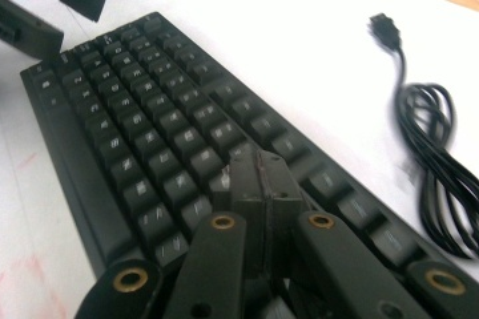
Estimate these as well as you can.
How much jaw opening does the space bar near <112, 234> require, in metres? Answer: around 0.017 m
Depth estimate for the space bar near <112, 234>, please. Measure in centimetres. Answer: around 13.7 cm
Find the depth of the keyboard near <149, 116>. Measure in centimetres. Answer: around 18.5 cm
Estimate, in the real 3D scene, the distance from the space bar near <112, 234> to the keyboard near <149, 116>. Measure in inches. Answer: around 3.1 in
